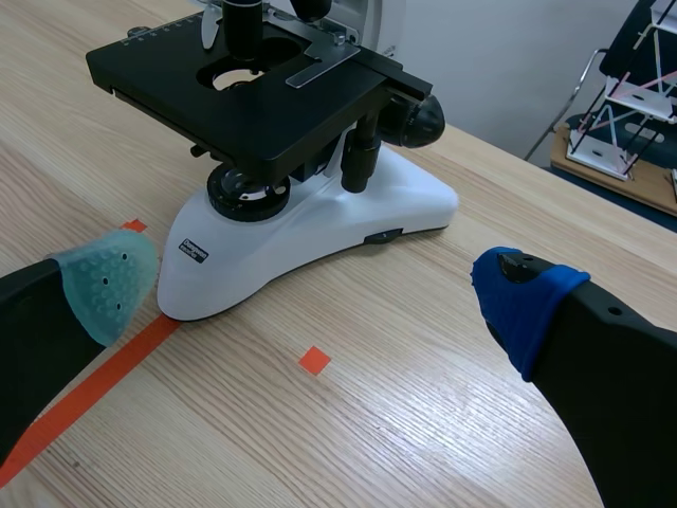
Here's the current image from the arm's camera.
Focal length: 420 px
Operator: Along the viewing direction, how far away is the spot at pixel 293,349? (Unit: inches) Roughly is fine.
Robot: 13 in
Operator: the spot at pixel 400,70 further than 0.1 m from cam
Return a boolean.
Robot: true
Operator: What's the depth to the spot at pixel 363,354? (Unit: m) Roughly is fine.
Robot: 0.35 m
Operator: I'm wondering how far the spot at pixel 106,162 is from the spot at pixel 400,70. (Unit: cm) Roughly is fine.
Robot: 34 cm
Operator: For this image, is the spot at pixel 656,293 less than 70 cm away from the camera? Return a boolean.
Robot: true
